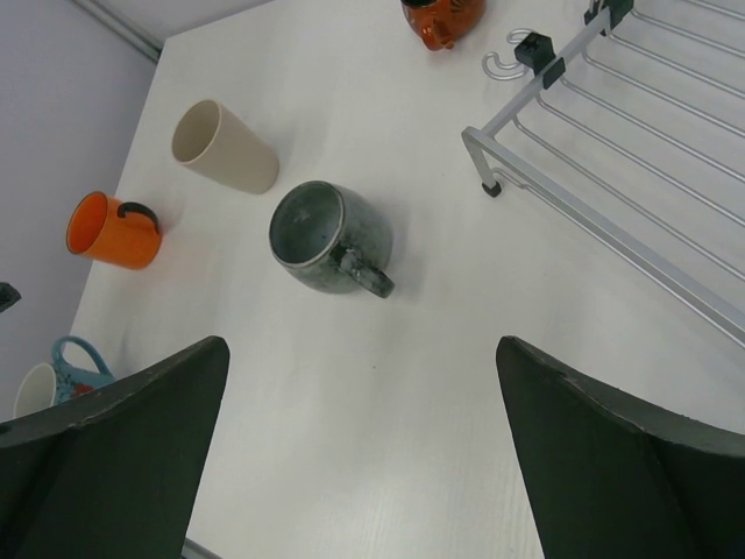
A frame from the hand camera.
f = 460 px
To align with the gripper, the beige tumbler located at (215, 146) must be shifted in the image frame to the right.
Along the image's vertical axis, the beige tumbler located at (215, 146) is displaced from the breakable grey mug located at (345, 241) in this direction: up.
The horizontal direction the breakable grey mug located at (345, 241) must move in the image to reach the beige tumbler located at (215, 146) is left.
